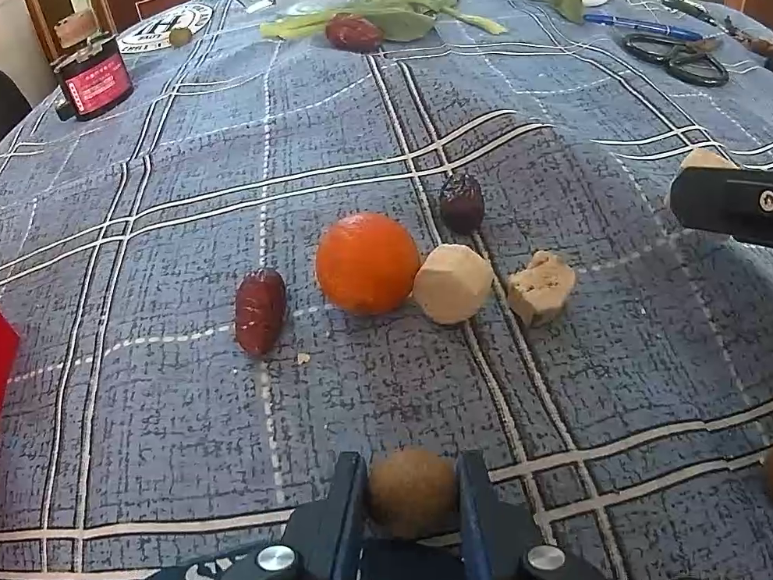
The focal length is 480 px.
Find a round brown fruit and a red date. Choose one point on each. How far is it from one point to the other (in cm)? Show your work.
Round brown fruit: pixel (413, 492), depth ≈ 10.8 cm
Red date: pixel (260, 311), depth ≈ 14.9 cm
Offset across the image ≈ 6.6 cm
Depth offset = 14.9 - 10.8 = 4.1 cm
Straight-line distance = √(offset across the image² + depth offset²) = √(6.6² + 4.1²) = 7.8 cm
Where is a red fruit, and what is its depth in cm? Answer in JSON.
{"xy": [352, 33], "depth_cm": 28.9}
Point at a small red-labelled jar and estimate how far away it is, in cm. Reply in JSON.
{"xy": [93, 84], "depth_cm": 27.2}
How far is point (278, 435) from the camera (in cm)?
13.6
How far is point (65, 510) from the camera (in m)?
0.121
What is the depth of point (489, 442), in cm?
13.2
